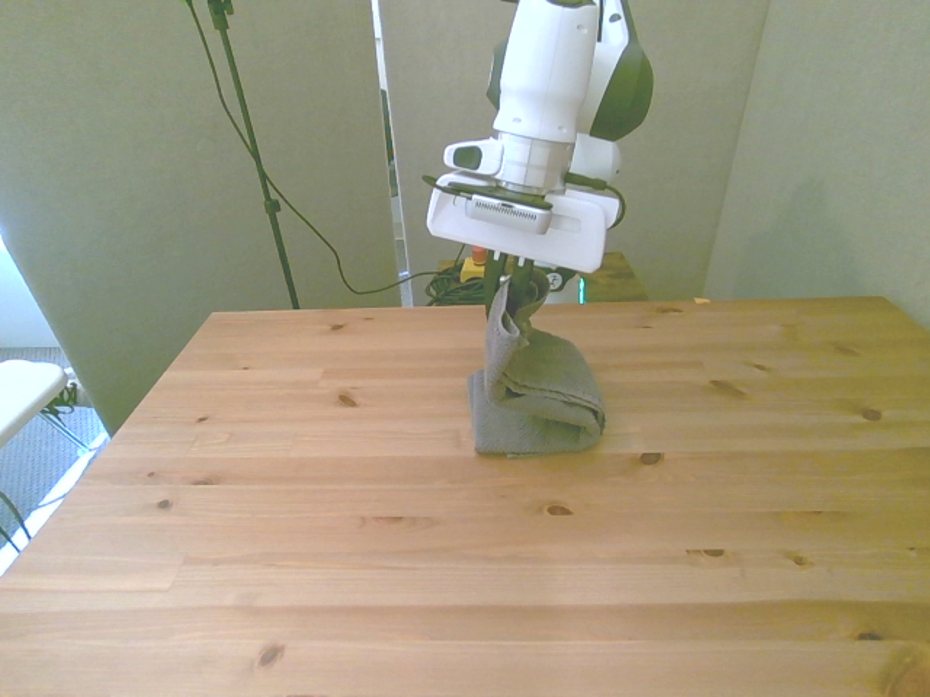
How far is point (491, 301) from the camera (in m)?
0.663
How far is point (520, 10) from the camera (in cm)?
53.1
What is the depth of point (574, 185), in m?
0.595
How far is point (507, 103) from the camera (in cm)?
56.0
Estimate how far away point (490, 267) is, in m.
0.649
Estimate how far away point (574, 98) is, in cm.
54.8
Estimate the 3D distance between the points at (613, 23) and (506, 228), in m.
0.285
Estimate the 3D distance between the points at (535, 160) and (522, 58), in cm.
9.2
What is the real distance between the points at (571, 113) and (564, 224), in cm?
10.8
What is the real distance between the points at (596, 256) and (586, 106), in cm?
16.7
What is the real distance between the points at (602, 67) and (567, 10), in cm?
10.6
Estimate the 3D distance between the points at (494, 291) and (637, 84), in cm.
26.6
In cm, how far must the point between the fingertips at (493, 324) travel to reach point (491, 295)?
4.1
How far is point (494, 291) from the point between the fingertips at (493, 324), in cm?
4.7
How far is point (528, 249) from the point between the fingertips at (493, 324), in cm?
10.9
